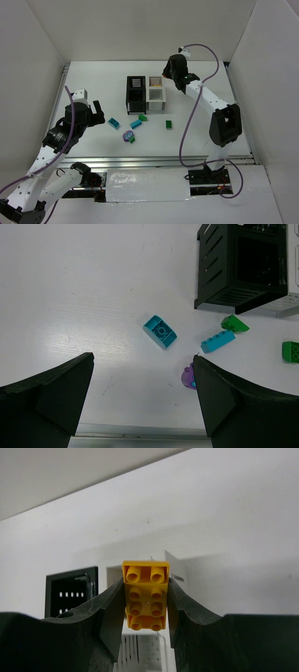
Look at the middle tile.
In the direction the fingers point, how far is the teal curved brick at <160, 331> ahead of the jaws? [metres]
That'd be 0.152 m.
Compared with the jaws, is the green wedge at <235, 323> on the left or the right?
Right, judging by the image.
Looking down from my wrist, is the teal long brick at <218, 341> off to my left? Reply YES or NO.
NO
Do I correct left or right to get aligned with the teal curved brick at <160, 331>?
Looks like right.
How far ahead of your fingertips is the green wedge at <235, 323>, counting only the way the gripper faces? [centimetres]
The green wedge at <235, 323>: 18.2 cm.
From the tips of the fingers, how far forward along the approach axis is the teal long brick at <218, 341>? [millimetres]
That'd be 147 mm.
